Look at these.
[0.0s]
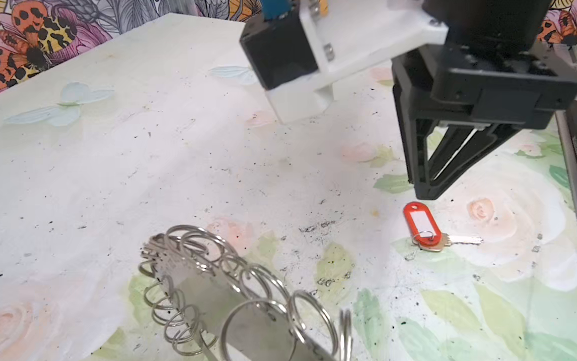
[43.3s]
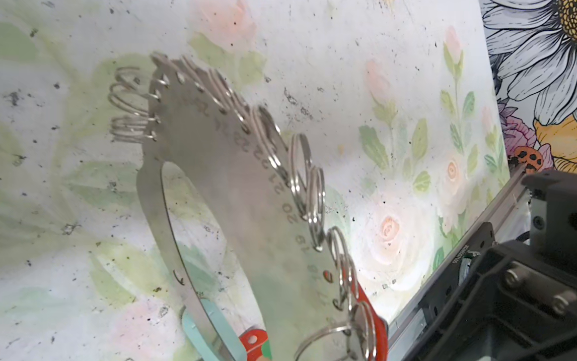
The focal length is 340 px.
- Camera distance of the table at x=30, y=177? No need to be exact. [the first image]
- 0.38 meters
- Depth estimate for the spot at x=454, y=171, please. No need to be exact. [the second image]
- 0.42 meters
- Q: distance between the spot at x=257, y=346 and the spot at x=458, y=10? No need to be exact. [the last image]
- 0.47 meters
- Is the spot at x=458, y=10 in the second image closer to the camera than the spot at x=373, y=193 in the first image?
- no
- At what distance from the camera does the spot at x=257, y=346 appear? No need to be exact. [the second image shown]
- 0.22 meters
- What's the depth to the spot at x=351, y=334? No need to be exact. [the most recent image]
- 0.09 meters
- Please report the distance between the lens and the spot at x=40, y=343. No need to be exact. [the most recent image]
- 0.17 meters
